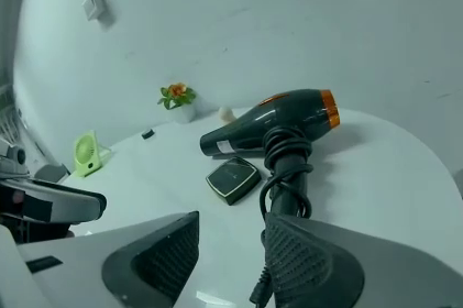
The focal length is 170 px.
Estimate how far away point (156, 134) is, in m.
0.605
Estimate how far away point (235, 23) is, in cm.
40.5
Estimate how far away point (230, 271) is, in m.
0.147
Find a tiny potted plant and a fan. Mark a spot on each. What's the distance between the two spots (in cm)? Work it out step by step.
Tiny potted plant: at (176, 97), depth ≈ 51.4 cm
Fan: at (86, 152), depth ≈ 54.2 cm
Offset in the image plane ≈ 45.3 cm
Depth offset = 54.2 − 51.4 = 2.8 cm
Distance = √(offset in the image plane² + depth offset²) = √(45.3² + 2.8²) = 45.4 cm
